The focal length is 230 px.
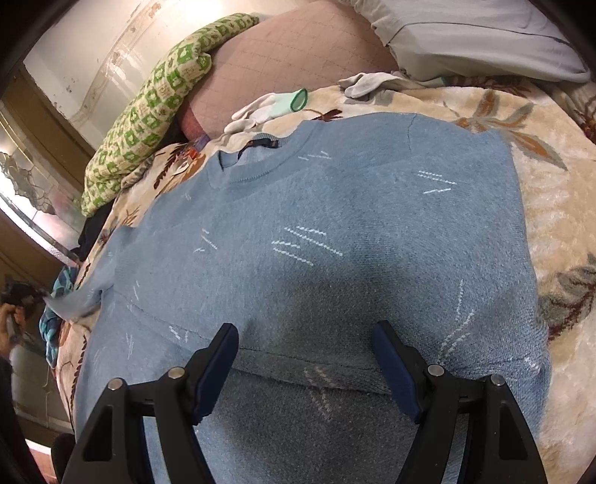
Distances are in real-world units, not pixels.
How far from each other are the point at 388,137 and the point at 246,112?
30.6 centimetres

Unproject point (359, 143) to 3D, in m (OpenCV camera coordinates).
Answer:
(0.054, -0.089, 0.188)

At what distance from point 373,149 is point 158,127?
19.55 inches

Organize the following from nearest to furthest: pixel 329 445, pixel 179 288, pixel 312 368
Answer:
pixel 329 445, pixel 312 368, pixel 179 288

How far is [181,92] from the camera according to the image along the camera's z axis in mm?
366

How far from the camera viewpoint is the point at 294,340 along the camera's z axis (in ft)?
0.384

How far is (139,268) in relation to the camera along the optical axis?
246 millimetres

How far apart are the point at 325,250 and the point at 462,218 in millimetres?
89

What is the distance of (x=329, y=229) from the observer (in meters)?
0.152

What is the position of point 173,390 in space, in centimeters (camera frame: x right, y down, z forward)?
(-4.3, 4.9, 5.8)

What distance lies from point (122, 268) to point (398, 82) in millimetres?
462

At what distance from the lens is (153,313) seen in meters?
0.186

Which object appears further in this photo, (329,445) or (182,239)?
(182,239)

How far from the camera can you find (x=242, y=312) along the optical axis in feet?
0.468

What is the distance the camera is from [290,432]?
84 mm

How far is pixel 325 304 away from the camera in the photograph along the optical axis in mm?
122

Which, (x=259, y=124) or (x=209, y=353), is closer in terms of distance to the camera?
(x=209, y=353)

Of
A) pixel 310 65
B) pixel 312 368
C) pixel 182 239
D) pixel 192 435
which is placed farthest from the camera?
pixel 310 65

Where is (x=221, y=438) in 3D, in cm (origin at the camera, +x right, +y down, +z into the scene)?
(-4.6, 11.2, 9.2)

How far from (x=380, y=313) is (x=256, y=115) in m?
0.384

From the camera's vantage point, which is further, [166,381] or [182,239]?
[182,239]

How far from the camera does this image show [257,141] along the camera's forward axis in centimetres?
25.9

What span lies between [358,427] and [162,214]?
332mm
